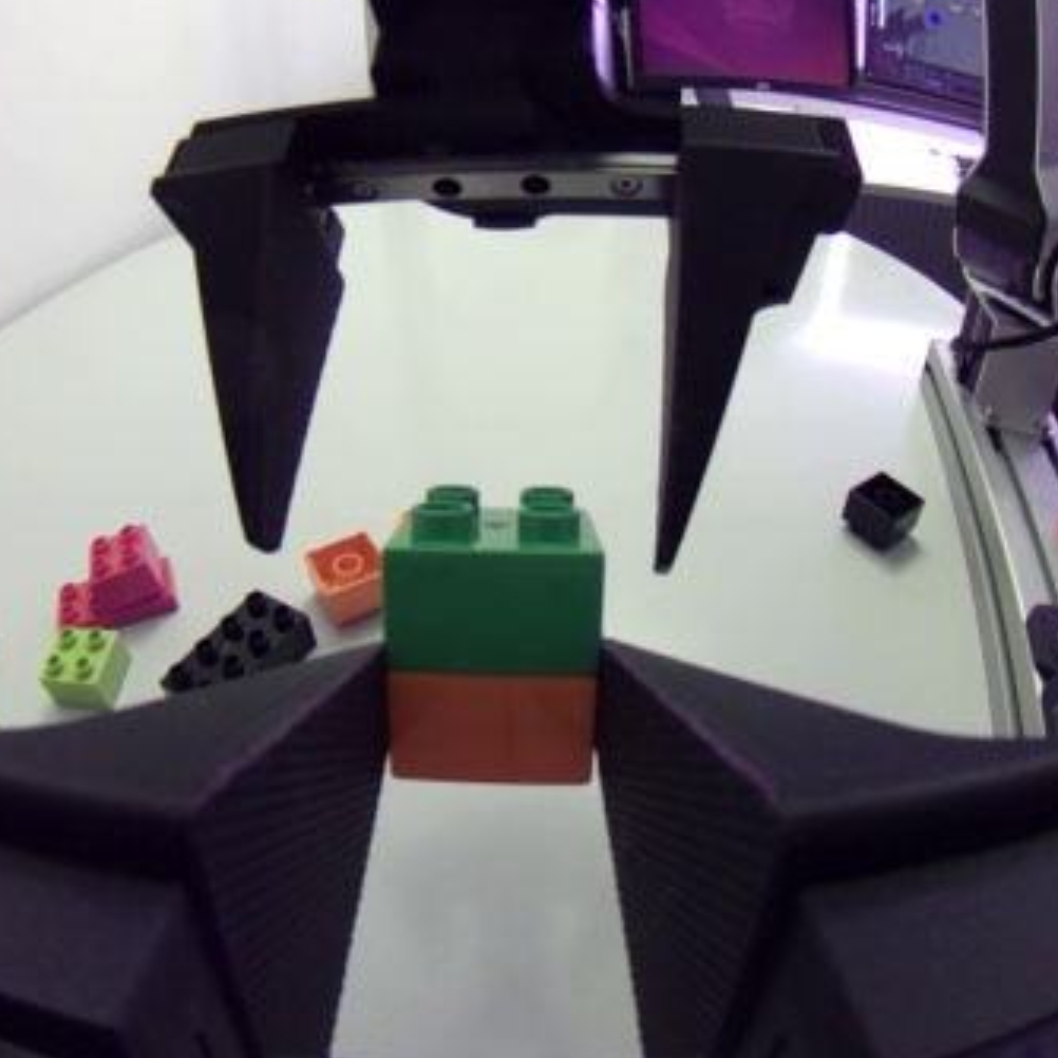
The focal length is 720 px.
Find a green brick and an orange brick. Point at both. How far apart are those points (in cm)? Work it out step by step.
Green brick: at (495, 571), depth ≈ 10.3 cm
Orange brick: at (492, 730), depth ≈ 10.6 cm
Gap across the image ≈ 2.5 cm
Depth gap = 10.6 - 10.3 = 0.3 cm
Straight-line distance = sqrt(gap across the image^2 + depth gap^2) = sqrt(2.5^2 + 0.3^2) = 2.5 cm
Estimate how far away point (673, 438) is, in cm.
12.2
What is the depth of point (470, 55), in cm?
13.4
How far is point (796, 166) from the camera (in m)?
0.12
